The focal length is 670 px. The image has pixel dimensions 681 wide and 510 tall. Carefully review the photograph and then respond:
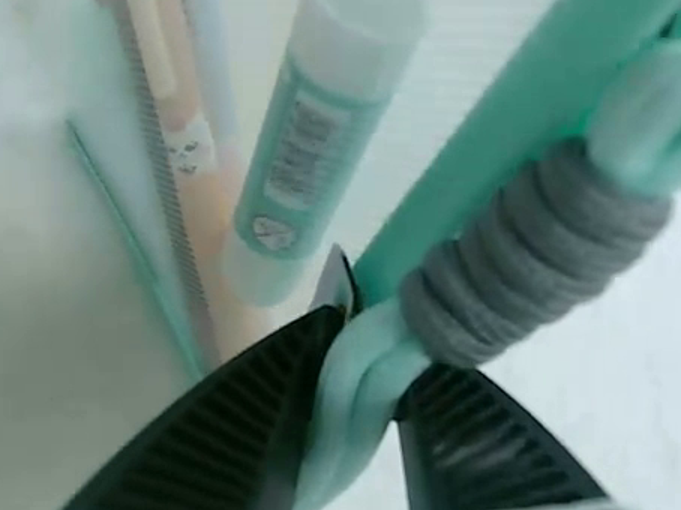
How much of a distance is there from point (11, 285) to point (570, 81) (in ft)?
0.617

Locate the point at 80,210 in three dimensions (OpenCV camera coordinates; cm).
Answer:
(-8.5, -1.5, 23.3)

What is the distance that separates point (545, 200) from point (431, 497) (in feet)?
0.138

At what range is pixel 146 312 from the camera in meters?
0.223

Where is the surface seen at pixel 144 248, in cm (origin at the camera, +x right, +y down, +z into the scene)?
(-6.4, -0.2, 23.0)

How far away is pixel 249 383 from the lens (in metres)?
0.113

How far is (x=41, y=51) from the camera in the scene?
0.256 meters

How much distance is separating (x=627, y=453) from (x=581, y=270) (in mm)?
185

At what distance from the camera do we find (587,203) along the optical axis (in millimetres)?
83

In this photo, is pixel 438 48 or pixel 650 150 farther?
pixel 438 48

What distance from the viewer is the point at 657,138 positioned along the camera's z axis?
78 millimetres

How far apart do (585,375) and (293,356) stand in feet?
0.558

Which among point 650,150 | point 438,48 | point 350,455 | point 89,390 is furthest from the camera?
point 438,48

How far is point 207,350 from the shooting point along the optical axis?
8.46 inches

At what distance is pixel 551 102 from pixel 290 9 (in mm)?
233

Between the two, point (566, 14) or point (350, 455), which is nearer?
point (566, 14)

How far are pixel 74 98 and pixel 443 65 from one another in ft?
0.511

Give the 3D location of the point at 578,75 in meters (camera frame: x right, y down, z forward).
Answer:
(0.030, -0.023, 0.083)

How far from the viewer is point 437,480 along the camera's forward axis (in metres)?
0.091

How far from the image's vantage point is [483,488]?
0.088 metres

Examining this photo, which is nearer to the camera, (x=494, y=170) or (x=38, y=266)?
(x=494, y=170)

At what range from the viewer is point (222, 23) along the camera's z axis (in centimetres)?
28.3

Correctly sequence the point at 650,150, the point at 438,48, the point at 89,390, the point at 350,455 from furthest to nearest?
the point at 438,48 → the point at 89,390 → the point at 350,455 → the point at 650,150
